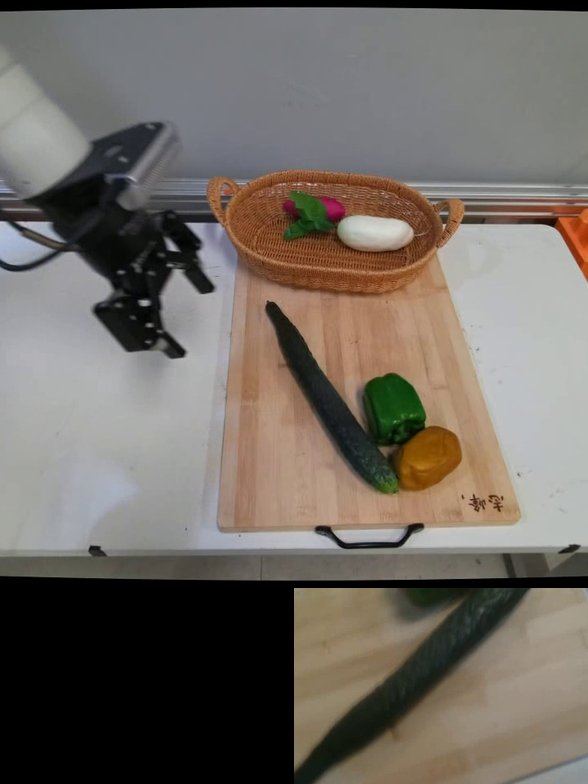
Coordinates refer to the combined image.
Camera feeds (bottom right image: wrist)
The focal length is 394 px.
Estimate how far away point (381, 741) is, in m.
0.37
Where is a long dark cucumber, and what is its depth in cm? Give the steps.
Pixel: (410, 679)
Opposite edges: (394, 673), (420, 699)
Apparent span = √((420 - 394)² + (699 - 673)²) = 37 px
Physical span ≈ 3.3 cm
Depth = focal length × physical span / apparent span = 394 × 3.3 / 37 = 35.1 cm
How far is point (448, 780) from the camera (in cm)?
36.4
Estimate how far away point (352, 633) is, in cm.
39.5
